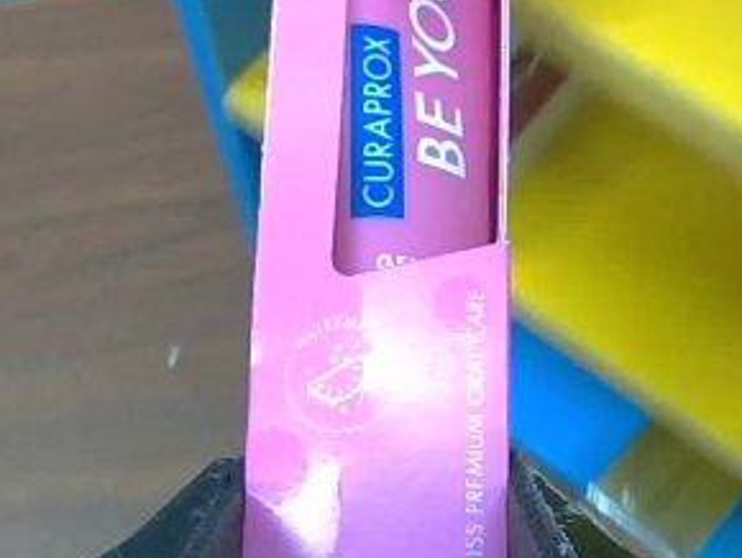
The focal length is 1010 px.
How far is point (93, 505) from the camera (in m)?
0.441
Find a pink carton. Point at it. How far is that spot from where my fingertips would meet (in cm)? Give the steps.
Where the fingertips would meet: pixel (374, 480), depth ≈ 14.9 cm
Pink carton: pixel (377, 446), depth ≈ 13.1 cm
Forward = object depth - fingertip depth = 13.1 - 14.9 = -1.8 cm
Right of the fingertips ≈ 0.1 cm
Down from the fingertips ≈ -0.7 cm
Straight-line distance = √(forward² + right² + down²) = √((-1.8)² + 0.1² + (-0.7)²) = 1.9 cm
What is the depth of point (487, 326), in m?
0.133
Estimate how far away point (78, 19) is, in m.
0.528
